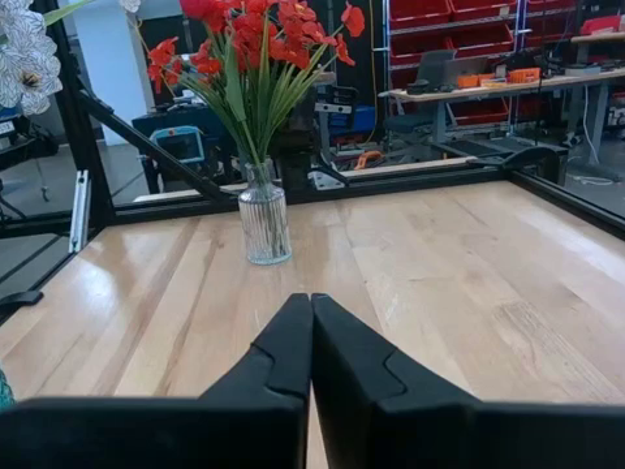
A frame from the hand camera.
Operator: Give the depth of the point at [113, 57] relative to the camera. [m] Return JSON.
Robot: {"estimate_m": 4.796}
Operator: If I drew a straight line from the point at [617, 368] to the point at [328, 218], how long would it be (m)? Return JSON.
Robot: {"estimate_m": 0.413}
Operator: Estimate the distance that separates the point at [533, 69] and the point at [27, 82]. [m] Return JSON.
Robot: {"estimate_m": 3.410}
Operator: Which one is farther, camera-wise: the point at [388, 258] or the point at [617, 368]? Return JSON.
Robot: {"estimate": "point at [388, 258]"}
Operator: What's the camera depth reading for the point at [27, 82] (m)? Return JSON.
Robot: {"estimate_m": 0.219}
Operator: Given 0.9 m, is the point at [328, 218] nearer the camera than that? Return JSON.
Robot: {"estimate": true}
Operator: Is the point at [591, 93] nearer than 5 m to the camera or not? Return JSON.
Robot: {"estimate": true}
